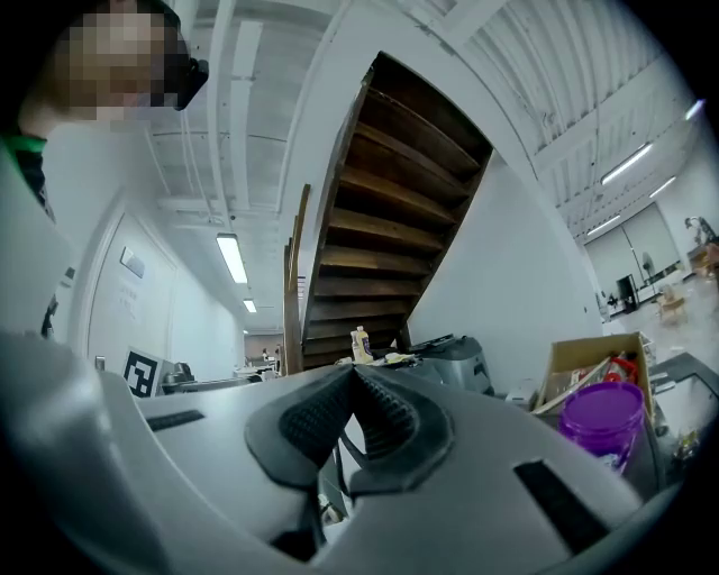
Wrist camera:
Q1. How far is it from the spot at pixel (x=410, y=270) over to the spot at pixel (x=243, y=171) in metres?
A1. Roughly 1.61 m.

Q2. what depth is the spot at pixel (x=454, y=183) at
Give it in metres.
A2. I'd say 1.22 m.

Q3. Give me the range from the camera to the spot at pixel (x=513, y=321). Give it in metres.
A3. Maybe 1.06 m.

Q4. How far is the spot at pixel (x=454, y=183) to the spot at pixel (x=315, y=343) in metres?
A4. Estimated: 2.10 m.

Q5. If I'm looking through this camera, how far away is the spot at pixel (x=315, y=343) in metres?
A5. I'd say 1.83 m.

Q6. Am I right that the spot at pixel (x=243, y=171) is closer to the camera than the spot at pixel (x=494, y=257), or not? (Y/N)
A6. Y

Q7. Tell me how far into the scene the spot at pixel (x=410, y=270) sits, measured from the camera. Give it in metres.
A7. 1.59 m or so.

Q8. distance from camera to the spot at pixel (x=480, y=192) in metres?
A8. Estimated at 1.27 m.

